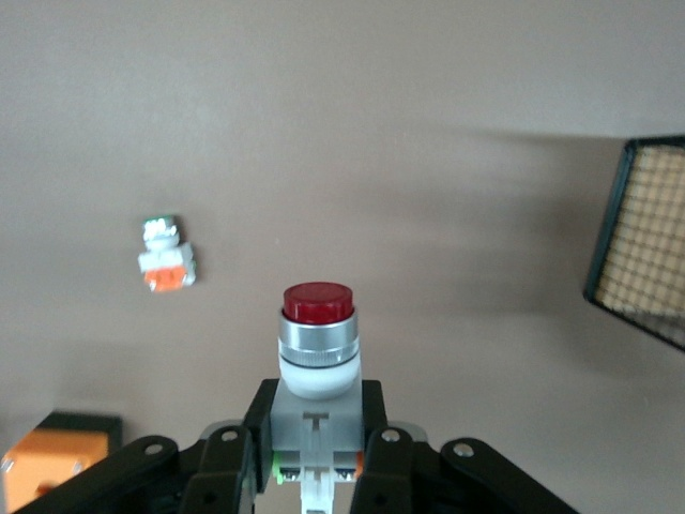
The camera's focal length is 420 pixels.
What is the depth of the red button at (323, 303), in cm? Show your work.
Actual span ≈ 2.2 cm
Edge pixels: (284, 303), (352, 303)
Apparent span = 352 - 284 = 68 px
Distance from the camera = focal length × actual span / apparent span = 420 × 2.2 / 68 = 13.6 cm
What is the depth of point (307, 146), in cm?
36.4
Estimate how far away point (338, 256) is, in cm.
39.0
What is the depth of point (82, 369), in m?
0.41
